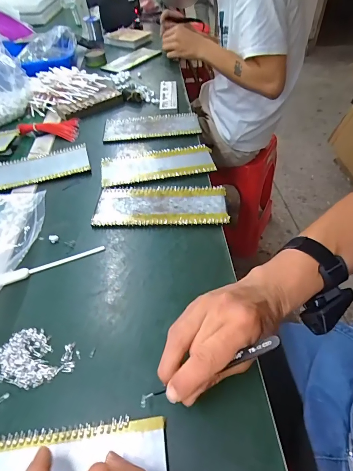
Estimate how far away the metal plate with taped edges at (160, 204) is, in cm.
46.4
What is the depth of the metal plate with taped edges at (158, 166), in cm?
53.6
